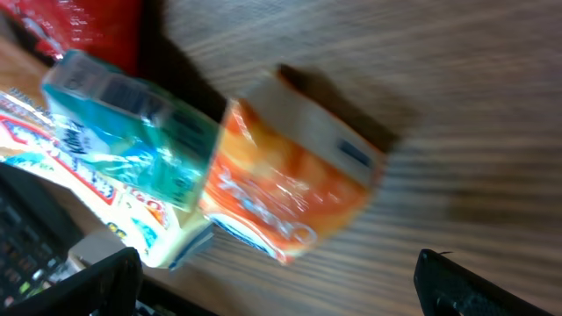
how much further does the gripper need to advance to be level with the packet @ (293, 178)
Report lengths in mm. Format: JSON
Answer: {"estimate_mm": 5}
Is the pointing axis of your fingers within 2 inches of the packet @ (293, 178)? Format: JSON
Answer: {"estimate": true}
